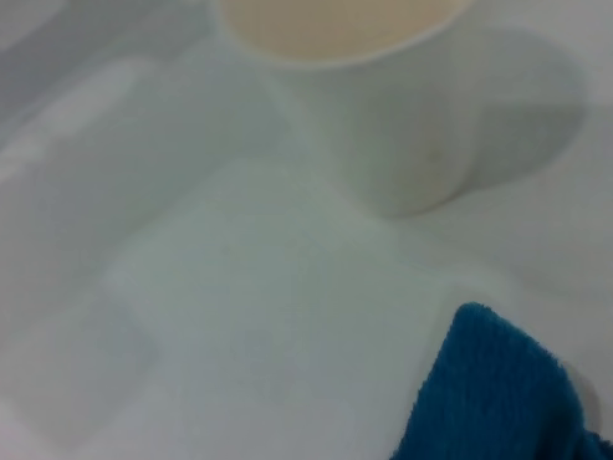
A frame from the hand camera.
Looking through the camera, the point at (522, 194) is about 257 millimetres away.
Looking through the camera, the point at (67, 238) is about 298 millimetres away.
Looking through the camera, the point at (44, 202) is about 313 millimetres away.
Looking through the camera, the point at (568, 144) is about 264 millimetres away.
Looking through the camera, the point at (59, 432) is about 252 millimetres away.
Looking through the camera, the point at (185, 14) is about 360 millimetres away.
